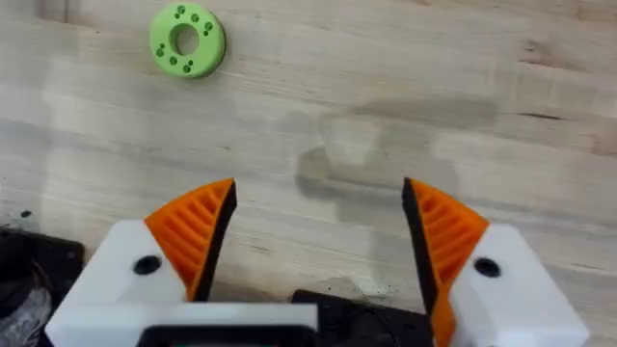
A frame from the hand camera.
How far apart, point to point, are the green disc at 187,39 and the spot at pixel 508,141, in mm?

~419 mm

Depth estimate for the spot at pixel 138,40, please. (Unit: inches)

~17.7 in

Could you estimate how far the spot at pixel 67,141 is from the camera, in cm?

~47.4 cm

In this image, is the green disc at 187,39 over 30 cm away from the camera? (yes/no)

Yes

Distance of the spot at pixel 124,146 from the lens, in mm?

~469 mm

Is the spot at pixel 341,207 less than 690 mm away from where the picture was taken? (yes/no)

Yes

